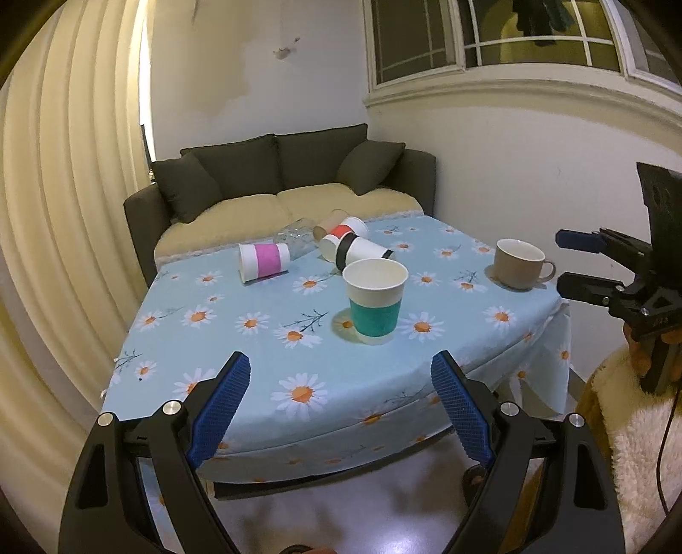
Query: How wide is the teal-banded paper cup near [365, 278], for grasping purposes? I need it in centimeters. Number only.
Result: 6.0
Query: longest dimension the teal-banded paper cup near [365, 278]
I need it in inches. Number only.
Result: 4.1
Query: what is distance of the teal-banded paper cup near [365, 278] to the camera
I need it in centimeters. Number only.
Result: 31.6
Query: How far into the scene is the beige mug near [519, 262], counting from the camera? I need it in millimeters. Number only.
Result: 371
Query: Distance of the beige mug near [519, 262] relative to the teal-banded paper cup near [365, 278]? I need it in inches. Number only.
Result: 11.0
